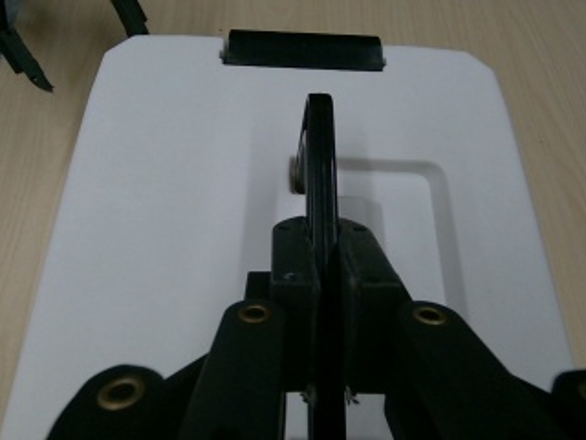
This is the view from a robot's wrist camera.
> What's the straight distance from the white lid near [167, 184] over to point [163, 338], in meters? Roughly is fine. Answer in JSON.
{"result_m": 0.05}
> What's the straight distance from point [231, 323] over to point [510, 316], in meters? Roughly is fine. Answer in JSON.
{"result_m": 0.11}
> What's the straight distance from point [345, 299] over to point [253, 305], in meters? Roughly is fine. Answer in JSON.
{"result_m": 0.02}
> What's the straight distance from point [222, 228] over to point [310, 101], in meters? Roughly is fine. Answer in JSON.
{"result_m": 0.05}
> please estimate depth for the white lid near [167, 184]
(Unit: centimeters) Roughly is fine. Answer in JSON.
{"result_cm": 13}
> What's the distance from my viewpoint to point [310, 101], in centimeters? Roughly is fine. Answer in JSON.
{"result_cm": 11}
